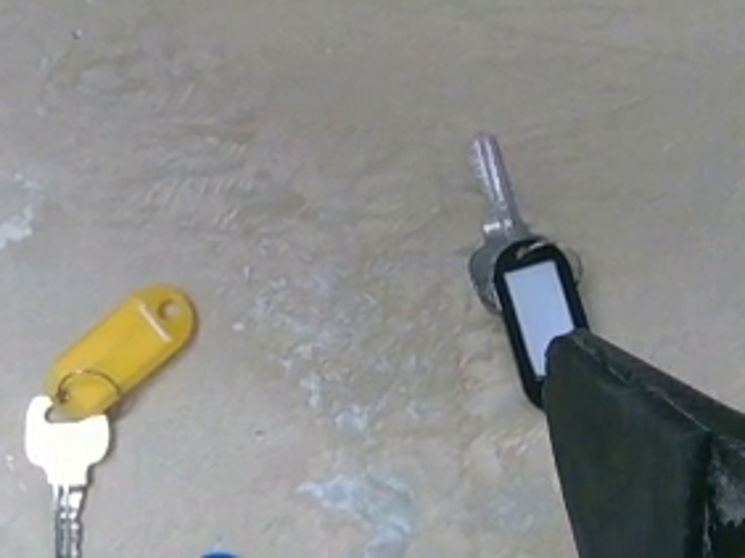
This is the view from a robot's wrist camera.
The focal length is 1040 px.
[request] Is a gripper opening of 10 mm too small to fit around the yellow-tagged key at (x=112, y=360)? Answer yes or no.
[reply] yes
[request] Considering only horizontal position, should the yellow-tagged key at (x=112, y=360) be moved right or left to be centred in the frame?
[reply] right
